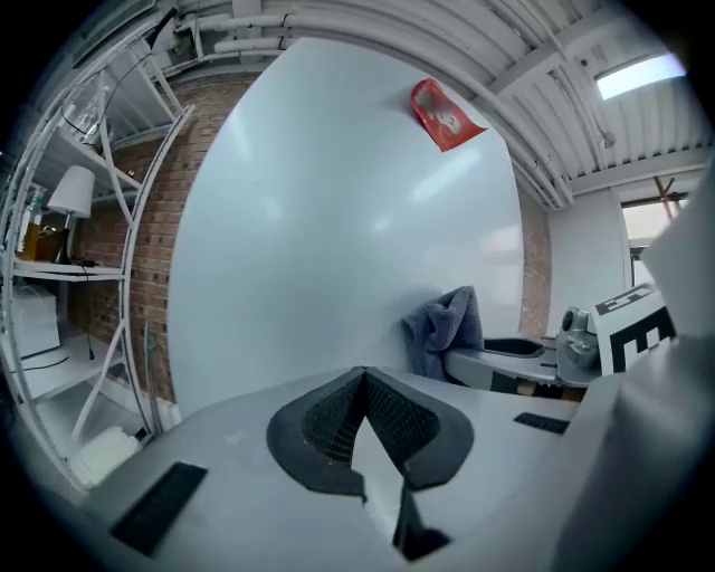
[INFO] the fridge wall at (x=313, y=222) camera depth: 13.8 centimeters.
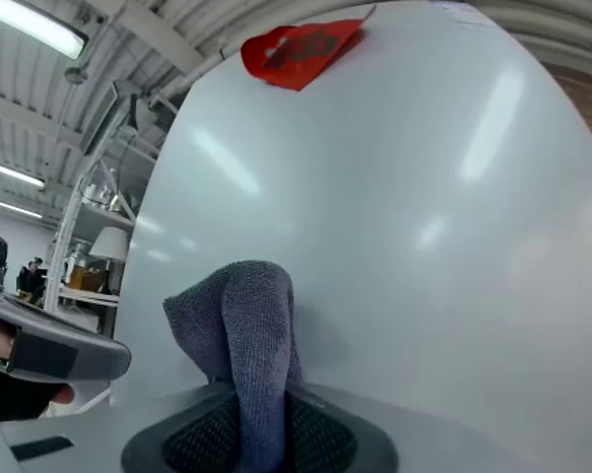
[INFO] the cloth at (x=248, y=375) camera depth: 7.3 centimeters.
